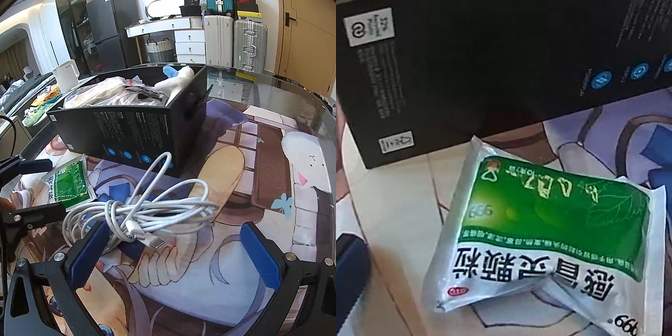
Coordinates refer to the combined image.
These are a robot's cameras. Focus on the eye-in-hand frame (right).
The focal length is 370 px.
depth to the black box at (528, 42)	12 cm
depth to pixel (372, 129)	12 cm
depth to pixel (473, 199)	13 cm
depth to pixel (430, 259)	12 cm
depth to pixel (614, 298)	10 cm
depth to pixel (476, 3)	10 cm
